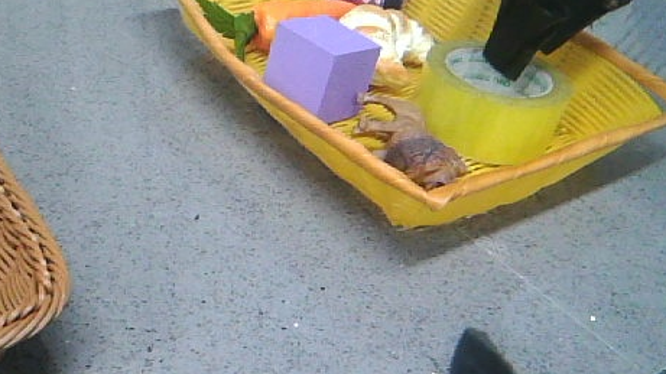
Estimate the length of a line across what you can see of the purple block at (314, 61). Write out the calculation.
Real span: about 8.2 cm
Edges: (274, 39), (366, 90)
Span in pixels = sqrt((366 - 274)^2 + (90 - 39)^2) = 105 px
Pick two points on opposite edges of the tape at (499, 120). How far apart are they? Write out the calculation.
Real span: about 10.3 cm
Edges: (421, 86), (557, 125)
Span in pixels = sqrt((557 - 421)^2 + (125 - 86)^2) = 141 px
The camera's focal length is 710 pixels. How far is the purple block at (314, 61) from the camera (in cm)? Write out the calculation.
Depth = focal length * real span / span in pixels = 710 * 8.2 / 105 = 55.4 cm
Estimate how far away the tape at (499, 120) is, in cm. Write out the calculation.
Depth = focal length * real span / span in pixels = 710 * 10.3 / 141 = 51.9 cm
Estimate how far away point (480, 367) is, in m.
0.10
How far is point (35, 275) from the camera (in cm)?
32.5
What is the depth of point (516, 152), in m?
0.53
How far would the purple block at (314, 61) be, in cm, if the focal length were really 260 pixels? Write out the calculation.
Depth = focal length * real span / span in pixels = 260 * 8.2 / 105 = 20.3 cm
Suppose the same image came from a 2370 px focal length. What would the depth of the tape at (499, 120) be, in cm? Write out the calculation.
Depth = focal length * real span / span in pixels = 2370 * 10.3 / 141 = 173.1 cm
